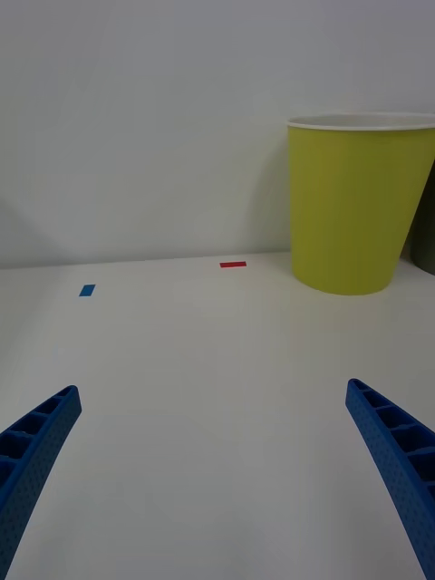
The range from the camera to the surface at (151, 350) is 0.44 meters.
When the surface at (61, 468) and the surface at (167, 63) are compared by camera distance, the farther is the surface at (167, 63).
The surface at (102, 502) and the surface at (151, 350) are 0.19 meters apart.
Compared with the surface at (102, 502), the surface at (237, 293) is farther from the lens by 0.27 meters.
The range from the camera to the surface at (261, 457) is 0.30 meters.
